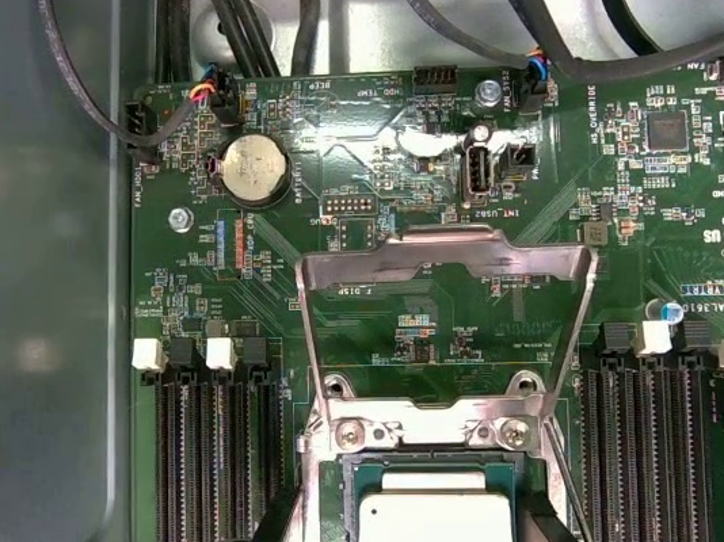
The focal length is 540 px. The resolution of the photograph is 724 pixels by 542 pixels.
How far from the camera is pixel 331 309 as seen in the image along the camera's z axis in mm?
160

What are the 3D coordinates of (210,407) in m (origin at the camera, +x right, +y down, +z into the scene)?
(-0.044, 0.040, 0.155)

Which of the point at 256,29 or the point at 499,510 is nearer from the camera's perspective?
the point at 499,510

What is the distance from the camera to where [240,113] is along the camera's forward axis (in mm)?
167

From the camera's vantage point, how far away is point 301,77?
168 millimetres

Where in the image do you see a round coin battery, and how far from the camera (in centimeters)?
(256,170), 15.9 centimeters

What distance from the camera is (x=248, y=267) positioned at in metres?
0.16

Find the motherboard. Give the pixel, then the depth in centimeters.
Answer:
(331,107), 16.6 centimeters

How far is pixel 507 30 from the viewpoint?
180 mm

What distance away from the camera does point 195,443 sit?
0.507 feet

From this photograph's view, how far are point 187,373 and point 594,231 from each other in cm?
12.2

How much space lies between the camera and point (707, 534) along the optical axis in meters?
0.14

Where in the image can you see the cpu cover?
(448, 244)

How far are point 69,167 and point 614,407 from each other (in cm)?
16.3

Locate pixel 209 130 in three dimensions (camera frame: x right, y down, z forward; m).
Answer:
(-0.047, -0.043, 0.167)

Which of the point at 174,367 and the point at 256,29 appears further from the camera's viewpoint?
the point at 256,29

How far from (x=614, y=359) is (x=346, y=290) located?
0.08m

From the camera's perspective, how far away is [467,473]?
0.482 feet

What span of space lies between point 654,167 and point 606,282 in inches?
1.46

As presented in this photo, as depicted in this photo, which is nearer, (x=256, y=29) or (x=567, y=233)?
(x=567, y=233)
